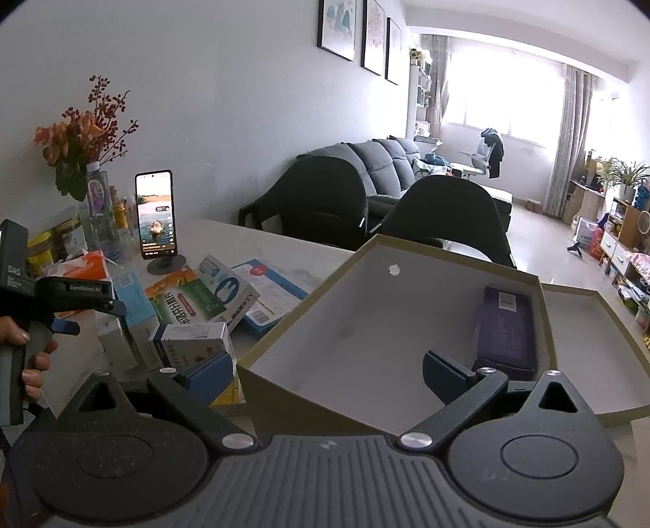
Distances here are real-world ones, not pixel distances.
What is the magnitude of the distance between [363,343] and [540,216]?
14.322ft

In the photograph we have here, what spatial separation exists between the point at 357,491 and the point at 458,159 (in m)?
4.68

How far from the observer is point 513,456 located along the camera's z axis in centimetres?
4.5

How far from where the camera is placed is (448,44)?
3.11 metres

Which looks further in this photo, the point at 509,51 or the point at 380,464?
the point at 509,51

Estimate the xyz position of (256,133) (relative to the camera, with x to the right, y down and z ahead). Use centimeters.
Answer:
(-29.8, -62.3, 114.7)

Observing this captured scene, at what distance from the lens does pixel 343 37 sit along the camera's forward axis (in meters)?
1.46

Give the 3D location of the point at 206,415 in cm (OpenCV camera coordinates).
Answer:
(-3.0, 3.3, 6.6)

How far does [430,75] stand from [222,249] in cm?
434.6

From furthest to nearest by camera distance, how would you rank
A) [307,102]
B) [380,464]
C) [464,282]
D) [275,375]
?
[307,102], [464,282], [275,375], [380,464]

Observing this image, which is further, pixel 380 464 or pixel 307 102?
pixel 307 102

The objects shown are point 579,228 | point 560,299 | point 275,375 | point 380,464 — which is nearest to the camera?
point 380,464

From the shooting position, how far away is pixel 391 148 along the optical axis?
95.13 inches

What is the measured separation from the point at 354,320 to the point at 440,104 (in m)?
4.42

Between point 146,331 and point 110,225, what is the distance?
0.40m

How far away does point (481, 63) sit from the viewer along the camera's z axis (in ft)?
10.21

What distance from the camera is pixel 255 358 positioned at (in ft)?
0.77

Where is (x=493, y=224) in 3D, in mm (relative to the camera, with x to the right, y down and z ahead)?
(599, -209, 977)

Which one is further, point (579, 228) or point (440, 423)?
point (579, 228)

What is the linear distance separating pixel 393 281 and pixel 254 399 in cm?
28.5

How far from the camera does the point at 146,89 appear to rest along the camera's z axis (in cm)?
62.6

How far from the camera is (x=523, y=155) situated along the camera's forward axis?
3.48 metres

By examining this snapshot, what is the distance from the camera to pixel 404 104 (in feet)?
10.04
